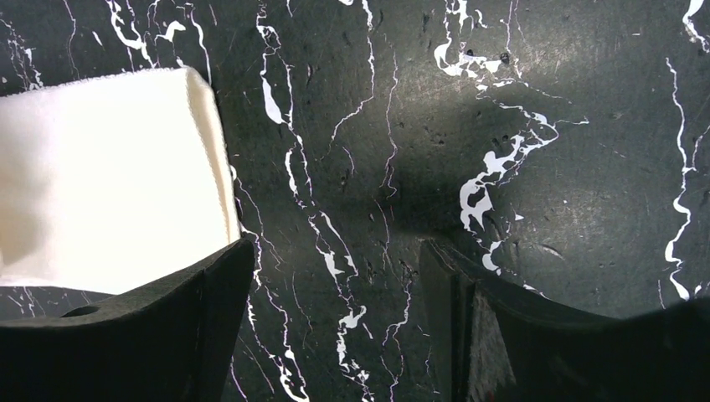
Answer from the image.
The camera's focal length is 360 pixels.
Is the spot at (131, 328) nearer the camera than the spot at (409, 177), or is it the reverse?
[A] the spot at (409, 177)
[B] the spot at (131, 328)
[B]
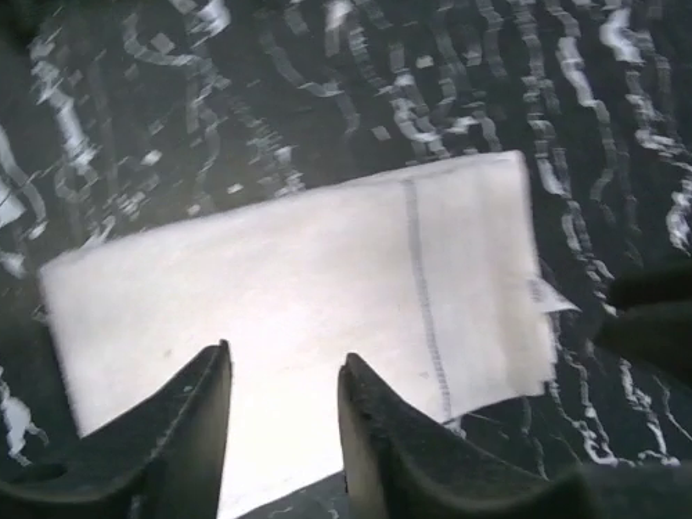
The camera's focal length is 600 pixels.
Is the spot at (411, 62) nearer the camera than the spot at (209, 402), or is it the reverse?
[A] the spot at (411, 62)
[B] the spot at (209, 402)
[B]
